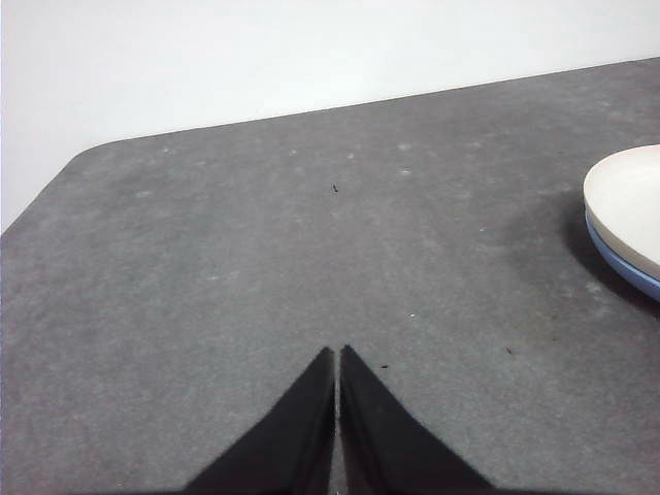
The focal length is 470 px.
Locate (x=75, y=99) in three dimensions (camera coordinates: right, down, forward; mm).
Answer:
(-362, -206, 651)

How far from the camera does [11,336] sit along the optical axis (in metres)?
0.338

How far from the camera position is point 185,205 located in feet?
1.598

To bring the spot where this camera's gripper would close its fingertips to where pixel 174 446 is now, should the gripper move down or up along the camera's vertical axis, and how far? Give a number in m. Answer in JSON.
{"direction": "down", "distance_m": 0.074}

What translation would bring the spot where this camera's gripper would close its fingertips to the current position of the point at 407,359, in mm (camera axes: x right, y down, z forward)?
(40, 36, 153)

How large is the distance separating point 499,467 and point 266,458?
0.585ft

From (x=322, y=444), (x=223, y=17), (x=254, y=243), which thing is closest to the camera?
(x=322, y=444)

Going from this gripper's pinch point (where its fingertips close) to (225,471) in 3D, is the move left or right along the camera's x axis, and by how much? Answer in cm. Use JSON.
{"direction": "left", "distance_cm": 1.8}

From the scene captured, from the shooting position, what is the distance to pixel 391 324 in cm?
30.3

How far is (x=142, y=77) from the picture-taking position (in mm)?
649

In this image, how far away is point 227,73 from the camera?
2.172 ft

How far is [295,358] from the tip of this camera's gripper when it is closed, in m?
0.171

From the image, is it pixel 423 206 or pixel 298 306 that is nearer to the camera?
pixel 298 306

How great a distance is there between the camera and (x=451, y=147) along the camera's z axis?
1.749 feet

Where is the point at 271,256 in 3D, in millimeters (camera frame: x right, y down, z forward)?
(-55, 7, 388)

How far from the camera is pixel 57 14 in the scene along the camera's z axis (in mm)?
593

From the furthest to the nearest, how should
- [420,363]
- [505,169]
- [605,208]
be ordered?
[505,169] → [605,208] → [420,363]

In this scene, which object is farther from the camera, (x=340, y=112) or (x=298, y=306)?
(x=340, y=112)

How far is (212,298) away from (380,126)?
36.8 cm

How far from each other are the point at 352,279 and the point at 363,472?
0.263 m

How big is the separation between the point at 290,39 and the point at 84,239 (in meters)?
0.386

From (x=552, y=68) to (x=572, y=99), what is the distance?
14.1 cm

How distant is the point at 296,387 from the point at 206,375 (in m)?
0.204

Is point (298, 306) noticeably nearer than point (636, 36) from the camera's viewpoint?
Yes

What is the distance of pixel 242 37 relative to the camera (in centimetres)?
63.9

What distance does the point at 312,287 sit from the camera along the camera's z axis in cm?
34.6

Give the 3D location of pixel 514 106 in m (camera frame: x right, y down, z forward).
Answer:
(0.233, -0.187, 0.621)
